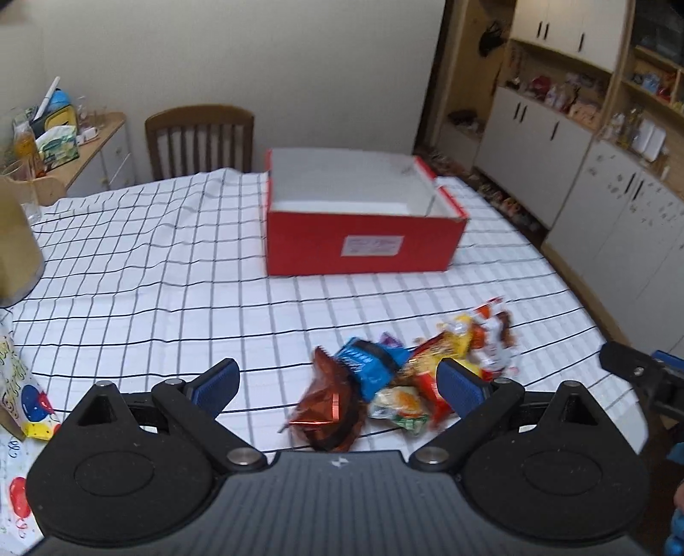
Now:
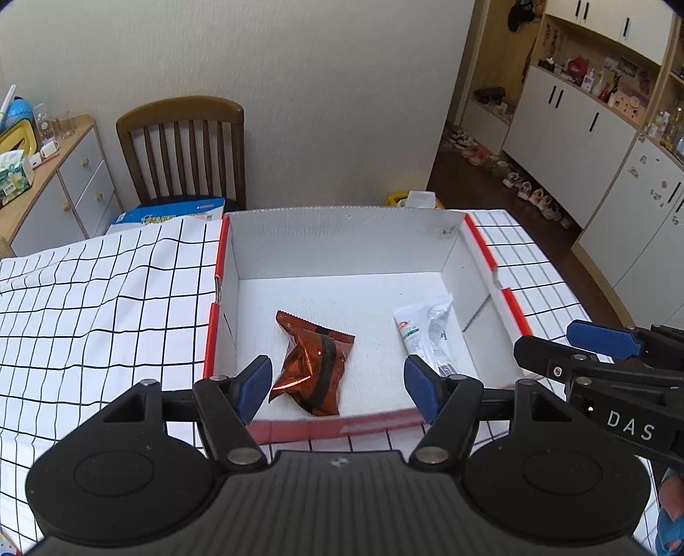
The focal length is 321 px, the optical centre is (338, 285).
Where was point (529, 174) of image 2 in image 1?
[499, 186]
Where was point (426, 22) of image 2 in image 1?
[398, 49]
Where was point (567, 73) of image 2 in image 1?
[532, 90]
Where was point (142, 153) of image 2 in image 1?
[163, 150]
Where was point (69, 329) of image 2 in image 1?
[134, 230]
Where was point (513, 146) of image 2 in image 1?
[483, 161]
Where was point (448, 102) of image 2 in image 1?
[418, 116]
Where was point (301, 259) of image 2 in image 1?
[311, 186]
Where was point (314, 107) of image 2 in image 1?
[308, 119]
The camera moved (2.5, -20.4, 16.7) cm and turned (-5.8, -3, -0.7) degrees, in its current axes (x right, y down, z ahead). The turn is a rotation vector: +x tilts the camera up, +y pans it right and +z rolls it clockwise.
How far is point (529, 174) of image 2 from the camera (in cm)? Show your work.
Same point in image 1: (499, 186)
Lens distortion: too large to triangulate
Depth ~ 202.0 cm
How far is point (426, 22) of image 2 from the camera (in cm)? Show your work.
Same point in image 1: (398, 49)
Lens distortion: too large to triangulate
Depth ~ 74.7 cm
